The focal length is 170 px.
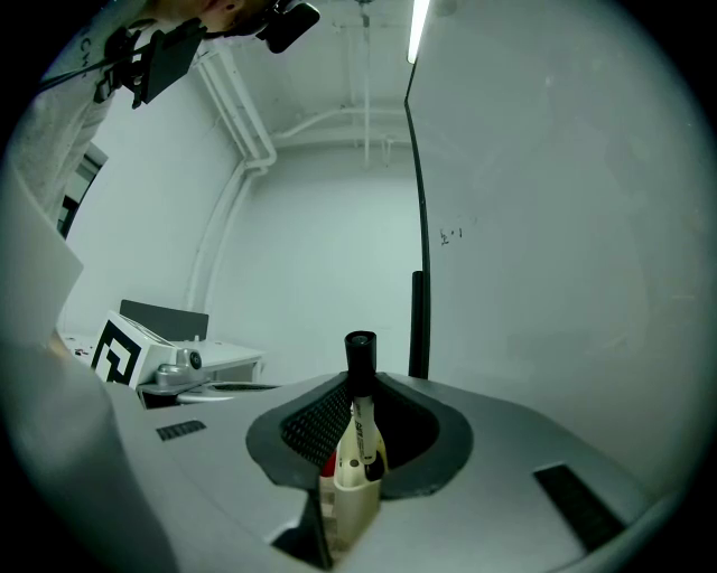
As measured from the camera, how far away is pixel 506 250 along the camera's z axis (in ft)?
0.324

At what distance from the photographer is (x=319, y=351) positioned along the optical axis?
1490mm

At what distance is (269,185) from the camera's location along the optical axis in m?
1.898

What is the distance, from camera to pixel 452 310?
16.6cm

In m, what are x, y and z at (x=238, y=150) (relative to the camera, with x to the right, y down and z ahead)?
(-1.545, -1.709, 1.522)

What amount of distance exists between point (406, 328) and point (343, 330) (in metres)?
0.577

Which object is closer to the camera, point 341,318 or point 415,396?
point 415,396

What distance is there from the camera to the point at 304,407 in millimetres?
61

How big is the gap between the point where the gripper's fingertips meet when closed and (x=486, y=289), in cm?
12.1

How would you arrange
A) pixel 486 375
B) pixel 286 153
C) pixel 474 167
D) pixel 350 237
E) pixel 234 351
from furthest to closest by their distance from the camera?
pixel 286 153, pixel 350 237, pixel 234 351, pixel 474 167, pixel 486 375

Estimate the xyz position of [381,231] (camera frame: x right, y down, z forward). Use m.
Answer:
(0.223, -0.564, 1.710)

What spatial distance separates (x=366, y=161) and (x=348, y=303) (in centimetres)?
181.4

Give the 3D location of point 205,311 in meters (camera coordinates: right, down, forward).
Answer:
(-1.604, 0.277, 1.388)

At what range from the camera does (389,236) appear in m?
1.694

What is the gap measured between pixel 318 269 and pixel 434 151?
1.518 metres

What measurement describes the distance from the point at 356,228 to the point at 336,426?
1.774 meters

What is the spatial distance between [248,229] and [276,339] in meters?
1.323

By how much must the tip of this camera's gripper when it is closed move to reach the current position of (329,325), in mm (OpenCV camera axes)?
(-272, 319, 1426)

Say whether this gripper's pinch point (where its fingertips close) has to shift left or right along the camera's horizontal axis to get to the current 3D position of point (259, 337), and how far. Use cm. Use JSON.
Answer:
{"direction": "left", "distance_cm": 100.3}

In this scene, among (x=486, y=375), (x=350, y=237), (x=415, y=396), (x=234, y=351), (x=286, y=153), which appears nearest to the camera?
(x=415, y=396)

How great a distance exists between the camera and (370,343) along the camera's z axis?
0.095 metres

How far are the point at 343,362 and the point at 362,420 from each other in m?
1.512

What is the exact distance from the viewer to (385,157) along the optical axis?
1945 mm

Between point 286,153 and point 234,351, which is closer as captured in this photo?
point 234,351

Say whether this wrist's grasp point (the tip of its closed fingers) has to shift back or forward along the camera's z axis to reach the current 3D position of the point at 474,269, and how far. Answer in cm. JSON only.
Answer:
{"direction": "forward", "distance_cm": 2.9}

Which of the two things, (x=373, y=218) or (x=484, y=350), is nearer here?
(x=484, y=350)

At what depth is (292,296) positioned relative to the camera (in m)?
1.590
